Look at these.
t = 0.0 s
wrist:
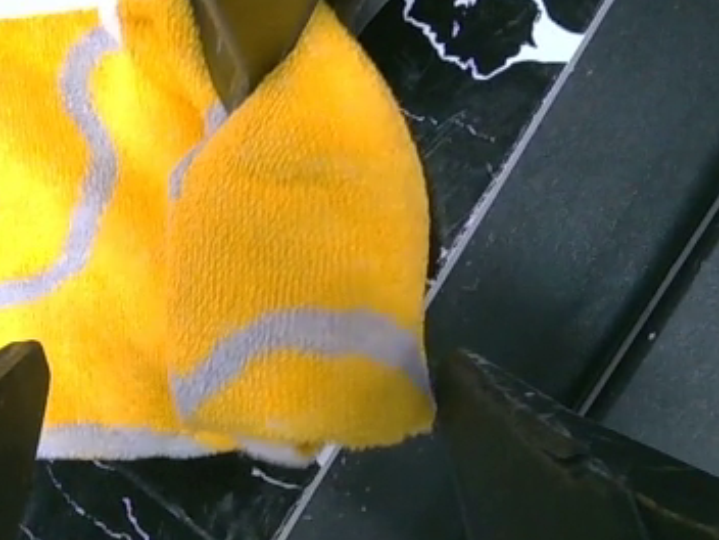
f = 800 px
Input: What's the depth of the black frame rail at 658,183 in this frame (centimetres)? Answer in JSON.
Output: {"estimate_cm": 18.3}
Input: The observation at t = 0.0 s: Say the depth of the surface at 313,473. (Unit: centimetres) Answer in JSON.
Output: {"estimate_cm": 18.6}
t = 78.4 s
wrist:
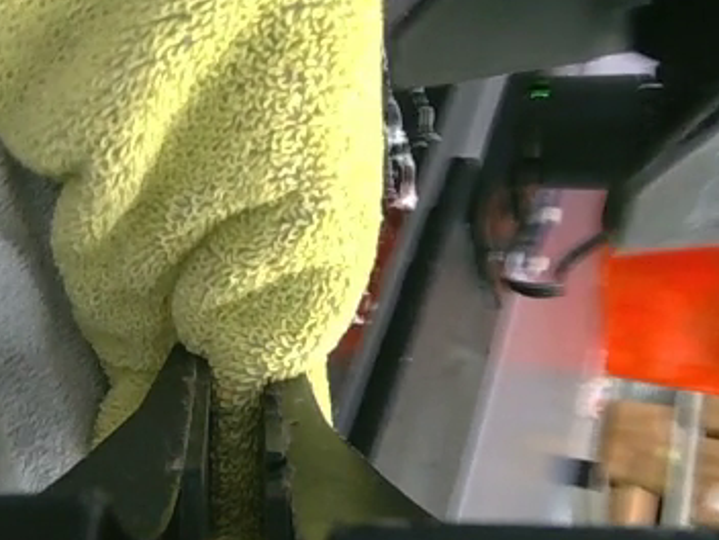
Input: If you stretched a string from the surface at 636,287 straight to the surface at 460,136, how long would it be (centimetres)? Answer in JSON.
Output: {"estimate_cm": 54.3}
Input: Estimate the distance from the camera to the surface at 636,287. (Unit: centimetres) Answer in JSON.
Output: {"estimate_cm": 87.1}
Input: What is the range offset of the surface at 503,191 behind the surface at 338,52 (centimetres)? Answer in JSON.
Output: {"estimate_cm": 32.2}
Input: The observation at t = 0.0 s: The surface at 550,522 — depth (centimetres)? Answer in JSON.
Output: {"estimate_cm": 9.8}
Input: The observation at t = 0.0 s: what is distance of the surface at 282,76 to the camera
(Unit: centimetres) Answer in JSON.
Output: {"estimate_cm": 14.3}
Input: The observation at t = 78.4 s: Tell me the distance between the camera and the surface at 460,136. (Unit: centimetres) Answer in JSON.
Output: {"estimate_cm": 38.9}
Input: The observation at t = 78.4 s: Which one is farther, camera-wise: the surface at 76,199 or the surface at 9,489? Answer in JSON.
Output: {"estimate": "surface at 9,489"}
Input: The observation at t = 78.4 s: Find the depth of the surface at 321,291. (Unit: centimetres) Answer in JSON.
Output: {"estimate_cm": 12.5}
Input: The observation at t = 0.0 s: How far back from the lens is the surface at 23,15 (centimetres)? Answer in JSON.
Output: {"estimate_cm": 18.7}
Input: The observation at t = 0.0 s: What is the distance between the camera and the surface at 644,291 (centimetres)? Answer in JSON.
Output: {"estimate_cm": 18.3}
